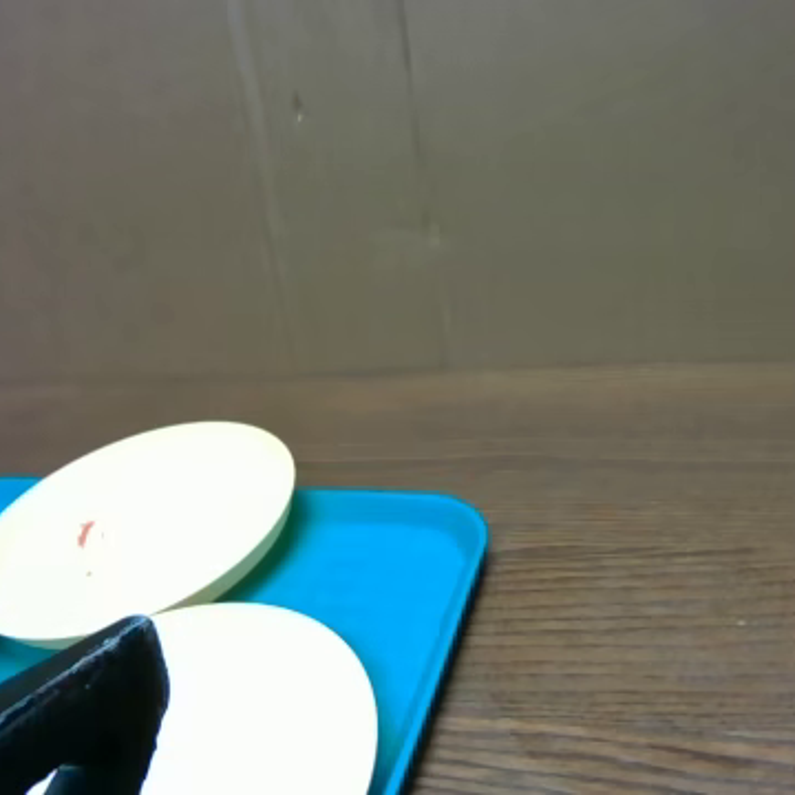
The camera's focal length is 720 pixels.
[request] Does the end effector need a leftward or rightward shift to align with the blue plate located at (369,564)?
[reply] left
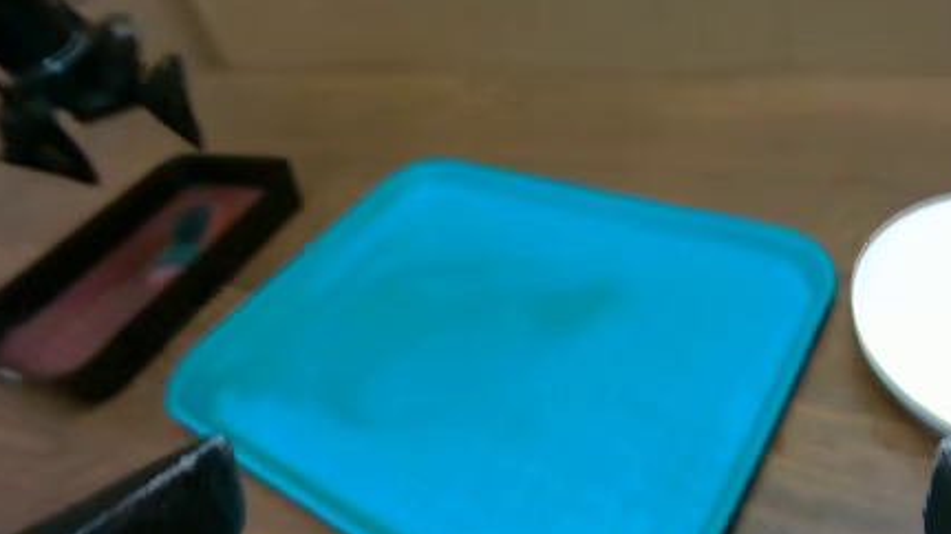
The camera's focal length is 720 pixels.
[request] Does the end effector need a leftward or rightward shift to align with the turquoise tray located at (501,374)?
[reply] left
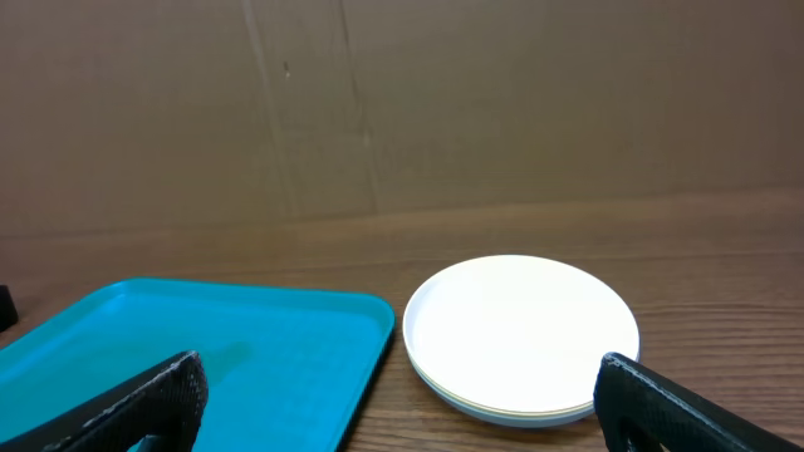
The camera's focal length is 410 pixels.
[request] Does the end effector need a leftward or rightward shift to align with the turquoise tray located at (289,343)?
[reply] left
